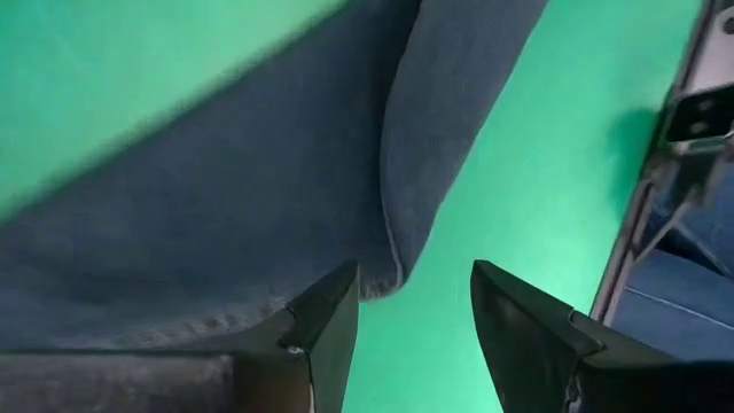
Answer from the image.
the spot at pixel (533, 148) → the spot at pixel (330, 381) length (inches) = 8.8
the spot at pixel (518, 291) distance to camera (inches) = 3.1
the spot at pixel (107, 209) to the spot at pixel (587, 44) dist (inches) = 12.5
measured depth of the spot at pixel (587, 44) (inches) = 10.3
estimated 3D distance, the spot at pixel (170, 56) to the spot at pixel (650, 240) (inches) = 13.0
